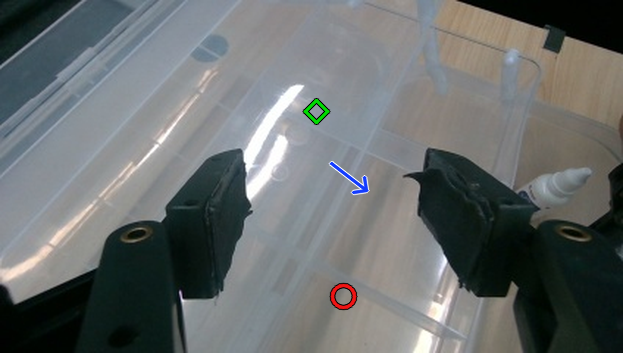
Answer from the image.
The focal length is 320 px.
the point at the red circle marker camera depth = 11.1 inches
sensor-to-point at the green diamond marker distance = 14.6 inches
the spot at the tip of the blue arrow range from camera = 12.9 inches
